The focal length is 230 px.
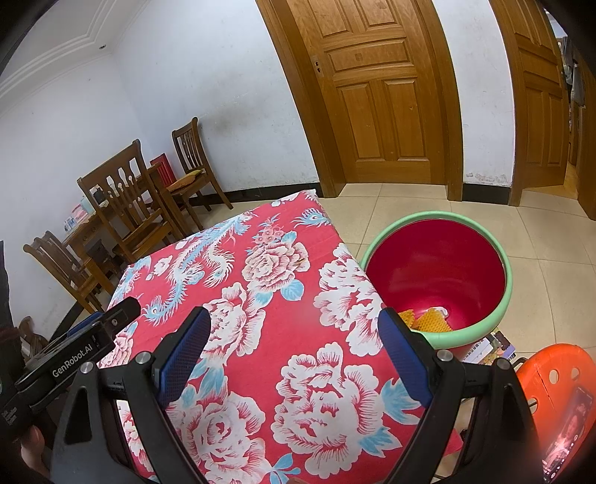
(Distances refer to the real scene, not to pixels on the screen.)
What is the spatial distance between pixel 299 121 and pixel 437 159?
3.133 ft

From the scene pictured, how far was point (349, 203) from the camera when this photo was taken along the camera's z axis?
4.951 ft

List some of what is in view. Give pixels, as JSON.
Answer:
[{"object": "orange stool", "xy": [551, 376]}]

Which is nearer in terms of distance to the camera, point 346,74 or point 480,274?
point 480,274

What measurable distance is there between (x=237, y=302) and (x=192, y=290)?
11.4 centimetres

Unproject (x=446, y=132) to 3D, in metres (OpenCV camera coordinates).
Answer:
(0.893, -0.681, 1.021)

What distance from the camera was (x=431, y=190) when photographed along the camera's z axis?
4.323 feet

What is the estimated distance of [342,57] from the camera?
1.07m

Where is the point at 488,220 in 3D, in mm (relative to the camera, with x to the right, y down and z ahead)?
(1081, -147, 945)

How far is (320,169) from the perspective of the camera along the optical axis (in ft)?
4.99

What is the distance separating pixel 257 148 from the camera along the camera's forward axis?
5.371 ft

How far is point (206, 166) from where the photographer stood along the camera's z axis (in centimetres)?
179.3

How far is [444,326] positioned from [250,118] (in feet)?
5.50

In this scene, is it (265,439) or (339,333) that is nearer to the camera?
(265,439)

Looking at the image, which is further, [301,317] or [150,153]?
[150,153]

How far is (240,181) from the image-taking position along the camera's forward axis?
1.94 meters

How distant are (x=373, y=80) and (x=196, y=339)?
157.9 centimetres

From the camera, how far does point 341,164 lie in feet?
5.36
